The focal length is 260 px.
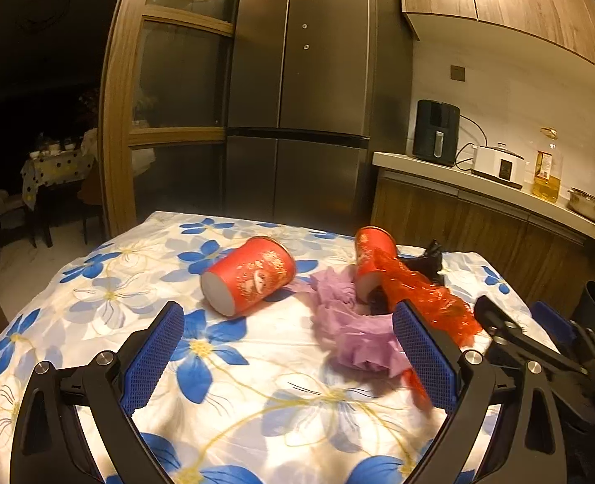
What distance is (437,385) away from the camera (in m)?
0.066

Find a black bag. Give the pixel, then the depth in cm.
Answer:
[431,260], 24.1 cm

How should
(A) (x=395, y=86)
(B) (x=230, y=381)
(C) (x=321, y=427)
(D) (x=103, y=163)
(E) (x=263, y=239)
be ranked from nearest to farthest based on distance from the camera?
1. (C) (x=321, y=427)
2. (B) (x=230, y=381)
3. (E) (x=263, y=239)
4. (D) (x=103, y=163)
5. (A) (x=395, y=86)

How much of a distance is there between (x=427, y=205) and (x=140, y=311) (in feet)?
2.991

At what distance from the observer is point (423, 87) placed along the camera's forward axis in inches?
44.05

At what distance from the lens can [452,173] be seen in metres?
0.743

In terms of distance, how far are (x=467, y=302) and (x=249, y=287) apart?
0.305 metres

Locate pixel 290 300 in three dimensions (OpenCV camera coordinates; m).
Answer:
(-0.008, 0.067, 0.288)

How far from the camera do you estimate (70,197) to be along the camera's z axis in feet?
4.989

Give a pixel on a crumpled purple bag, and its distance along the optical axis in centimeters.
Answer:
[352,328], 18.2 centimeters

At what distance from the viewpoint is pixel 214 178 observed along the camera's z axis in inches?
51.88

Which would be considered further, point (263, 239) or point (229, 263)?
point (263, 239)

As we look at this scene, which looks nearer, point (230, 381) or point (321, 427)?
point (321, 427)

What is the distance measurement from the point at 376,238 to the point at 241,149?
0.978 m

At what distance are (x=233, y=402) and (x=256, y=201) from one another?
1.044m

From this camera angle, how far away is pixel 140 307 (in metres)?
0.227

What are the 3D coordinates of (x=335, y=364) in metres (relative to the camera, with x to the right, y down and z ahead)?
(0.034, 0.109, 0.207)

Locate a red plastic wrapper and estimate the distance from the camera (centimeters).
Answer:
(426, 299), 19.7 centimeters

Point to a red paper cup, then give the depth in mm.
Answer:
(248, 280), 238 mm

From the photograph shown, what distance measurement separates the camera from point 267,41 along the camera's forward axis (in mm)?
850

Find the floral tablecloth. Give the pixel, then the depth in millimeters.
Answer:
[95,295], 220 millimeters

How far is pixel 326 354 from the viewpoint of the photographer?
217 mm
